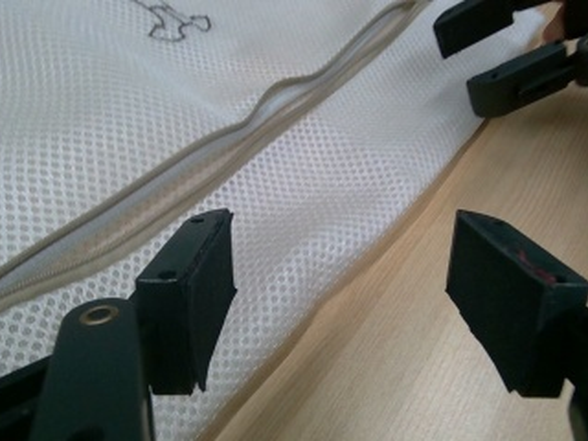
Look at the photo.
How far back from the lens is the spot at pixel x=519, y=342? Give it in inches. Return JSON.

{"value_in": 3}

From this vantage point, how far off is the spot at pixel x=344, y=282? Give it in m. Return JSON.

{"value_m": 0.18}

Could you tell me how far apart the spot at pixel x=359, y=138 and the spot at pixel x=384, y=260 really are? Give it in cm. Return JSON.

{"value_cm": 7}

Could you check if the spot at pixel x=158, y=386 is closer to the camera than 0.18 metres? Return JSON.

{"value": true}

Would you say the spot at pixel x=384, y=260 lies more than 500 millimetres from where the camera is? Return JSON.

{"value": false}

